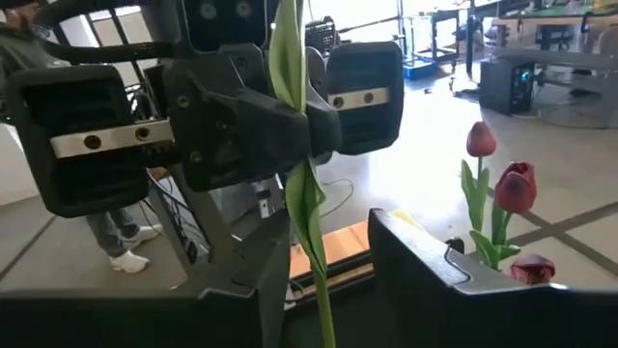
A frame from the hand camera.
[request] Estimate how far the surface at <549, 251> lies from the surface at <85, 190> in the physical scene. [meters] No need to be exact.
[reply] Approximately 1.98 m.
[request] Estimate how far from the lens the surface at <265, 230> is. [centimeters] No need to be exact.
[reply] About 8 cm from the camera.
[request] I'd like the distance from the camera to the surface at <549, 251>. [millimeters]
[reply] 1561 mm from the camera.
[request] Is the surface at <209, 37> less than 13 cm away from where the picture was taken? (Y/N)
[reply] N
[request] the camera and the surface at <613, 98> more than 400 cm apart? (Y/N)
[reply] N
